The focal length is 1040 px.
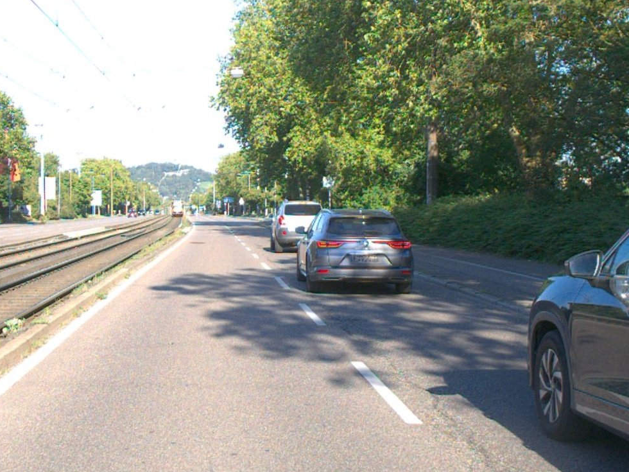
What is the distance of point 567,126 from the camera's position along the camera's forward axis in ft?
87.7

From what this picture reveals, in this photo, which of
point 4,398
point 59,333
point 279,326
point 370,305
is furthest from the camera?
point 370,305

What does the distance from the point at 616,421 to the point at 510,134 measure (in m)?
31.4

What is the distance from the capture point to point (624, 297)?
20.1ft

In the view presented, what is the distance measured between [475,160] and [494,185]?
1.57m

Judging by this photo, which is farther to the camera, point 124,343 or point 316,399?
point 124,343

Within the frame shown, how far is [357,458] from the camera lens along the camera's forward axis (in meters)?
6.54

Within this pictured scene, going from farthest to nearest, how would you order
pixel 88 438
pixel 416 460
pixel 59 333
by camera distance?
pixel 59 333 → pixel 88 438 → pixel 416 460

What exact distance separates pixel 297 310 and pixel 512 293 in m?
4.69

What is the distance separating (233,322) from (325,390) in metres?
4.97

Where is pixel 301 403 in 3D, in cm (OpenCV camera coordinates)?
(-10, 123, 808)

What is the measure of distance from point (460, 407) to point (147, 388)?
8.45 ft

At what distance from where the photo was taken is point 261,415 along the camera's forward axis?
7716 mm

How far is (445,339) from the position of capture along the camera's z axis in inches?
478

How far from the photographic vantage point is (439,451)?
261 inches

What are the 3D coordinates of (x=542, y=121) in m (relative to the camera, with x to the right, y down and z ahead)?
(6.47, -3.12, 29.98)

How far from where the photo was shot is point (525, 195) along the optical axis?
36008 mm

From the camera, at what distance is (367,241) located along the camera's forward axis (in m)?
17.0

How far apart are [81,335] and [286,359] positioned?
2.94 metres

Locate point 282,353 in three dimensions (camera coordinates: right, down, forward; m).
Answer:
(-0.34, 1.16, 10.78)

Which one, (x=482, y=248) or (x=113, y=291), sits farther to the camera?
(x=482, y=248)

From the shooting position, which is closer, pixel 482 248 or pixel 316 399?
pixel 316 399

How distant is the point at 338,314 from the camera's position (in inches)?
574
